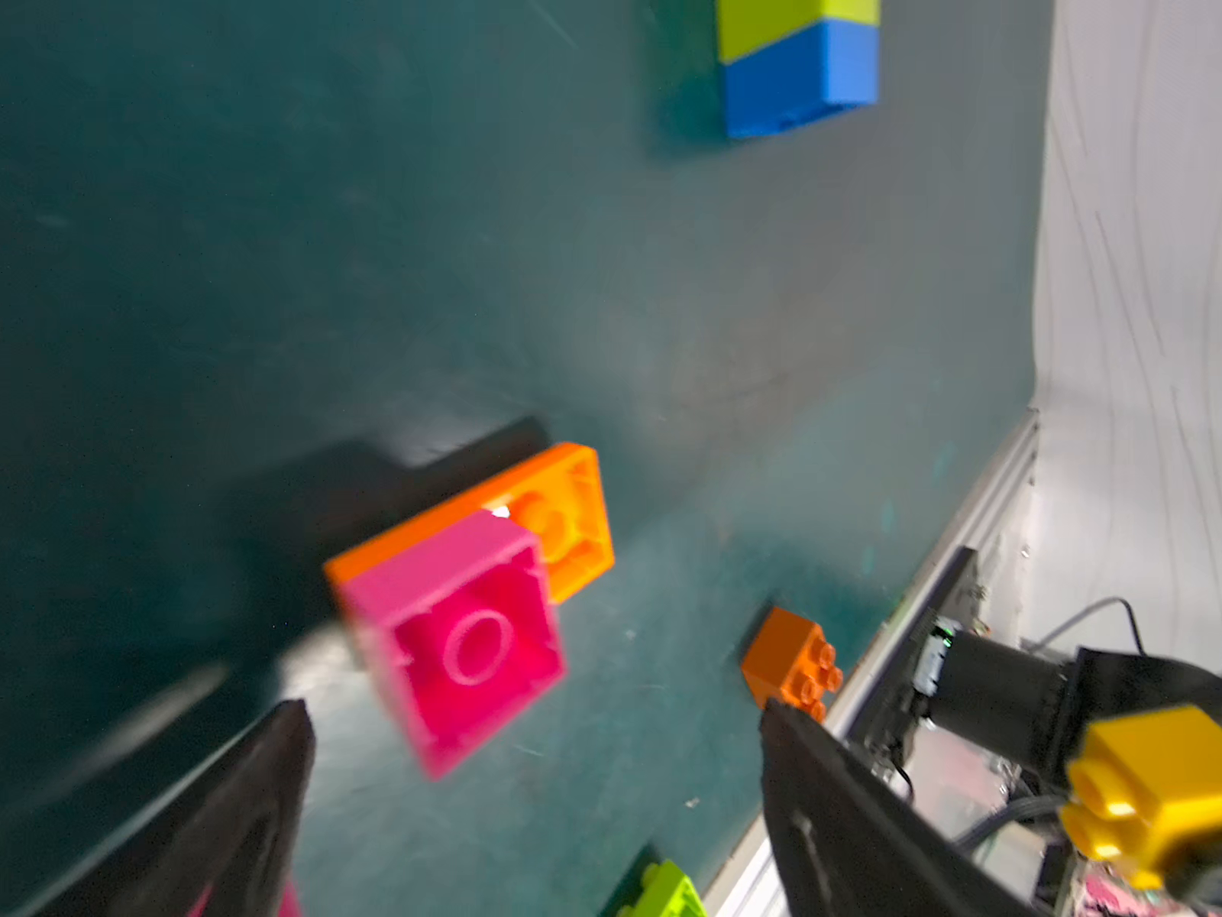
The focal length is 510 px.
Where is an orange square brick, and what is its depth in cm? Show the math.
Location: (790, 670)
Endpoints: (751, 646), (836, 690)
Size in the image = √((836 - 751)² + (690 - 646)²) = 96 px
Physical size ≈ 4.0 cm
Distance = focal length × physical size / size in the image = 510 × 4.0 / 96 = 21.2 cm
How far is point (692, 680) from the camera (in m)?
0.186
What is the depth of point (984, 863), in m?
0.316
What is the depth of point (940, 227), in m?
0.269
